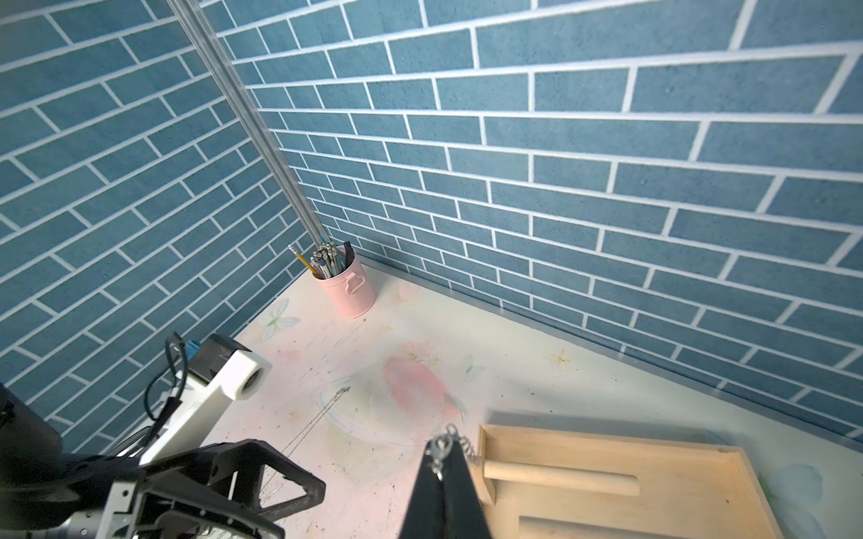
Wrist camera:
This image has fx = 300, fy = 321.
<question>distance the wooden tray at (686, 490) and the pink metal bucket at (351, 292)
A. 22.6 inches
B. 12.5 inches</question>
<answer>A. 22.6 inches</answer>
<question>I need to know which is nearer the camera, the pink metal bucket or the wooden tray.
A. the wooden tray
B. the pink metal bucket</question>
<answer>A. the wooden tray</answer>
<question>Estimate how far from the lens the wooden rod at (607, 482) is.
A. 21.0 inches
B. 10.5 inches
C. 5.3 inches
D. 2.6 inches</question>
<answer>B. 10.5 inches</answer>
